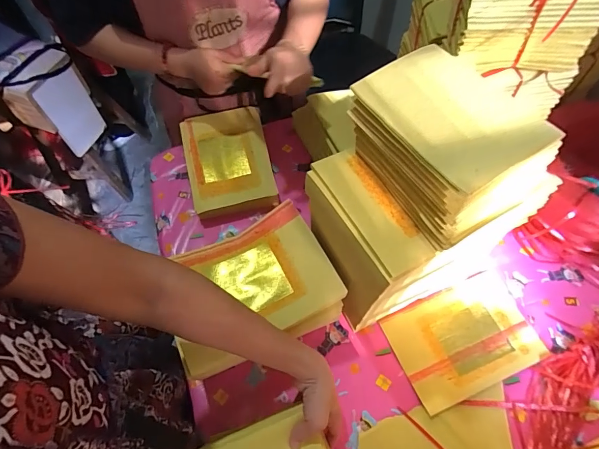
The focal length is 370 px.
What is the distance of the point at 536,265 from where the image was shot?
26.60 inches

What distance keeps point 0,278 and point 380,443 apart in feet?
1.745

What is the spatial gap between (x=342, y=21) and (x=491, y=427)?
4.499 ft

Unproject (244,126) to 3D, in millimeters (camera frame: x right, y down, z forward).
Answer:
(-118, -208, 769)

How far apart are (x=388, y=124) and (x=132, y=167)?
5.292 feet

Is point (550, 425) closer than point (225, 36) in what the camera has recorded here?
Yes

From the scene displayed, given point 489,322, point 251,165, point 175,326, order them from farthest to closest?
point 251,165 > point 489,322 > point 175,326

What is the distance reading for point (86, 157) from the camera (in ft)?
4.739

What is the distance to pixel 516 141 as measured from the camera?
308mm

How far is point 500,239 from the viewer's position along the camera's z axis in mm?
688

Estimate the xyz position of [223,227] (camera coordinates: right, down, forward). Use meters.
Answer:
(-0.151, 0.006, 0.718)

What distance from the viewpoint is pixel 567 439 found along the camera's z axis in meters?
0.550

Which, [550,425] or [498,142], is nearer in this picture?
[498,142]

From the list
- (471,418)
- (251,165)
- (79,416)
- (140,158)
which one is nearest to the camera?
(79,416)

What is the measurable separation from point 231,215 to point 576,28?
0.591 meters

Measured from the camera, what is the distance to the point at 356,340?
618mm

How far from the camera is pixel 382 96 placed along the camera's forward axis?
0.353 metres

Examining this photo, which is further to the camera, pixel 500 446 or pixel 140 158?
pixel 140 158

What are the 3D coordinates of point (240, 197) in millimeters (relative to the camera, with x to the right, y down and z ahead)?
(-111, -51, 688)

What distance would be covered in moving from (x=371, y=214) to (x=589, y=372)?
477mm

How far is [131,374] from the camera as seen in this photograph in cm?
43.7

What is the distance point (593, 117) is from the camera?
66.7cm

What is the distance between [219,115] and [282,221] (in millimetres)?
363
